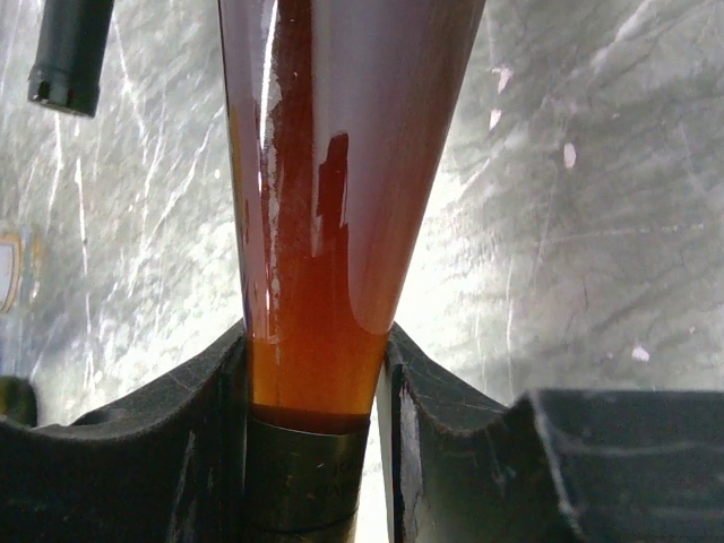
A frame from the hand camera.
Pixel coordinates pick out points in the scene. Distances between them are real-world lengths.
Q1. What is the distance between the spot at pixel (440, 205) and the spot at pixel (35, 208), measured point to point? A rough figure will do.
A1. 40cm

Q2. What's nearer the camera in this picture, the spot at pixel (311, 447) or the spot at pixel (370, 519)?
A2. the spot at pixel (311, 447)

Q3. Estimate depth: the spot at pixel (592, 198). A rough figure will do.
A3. 16cm

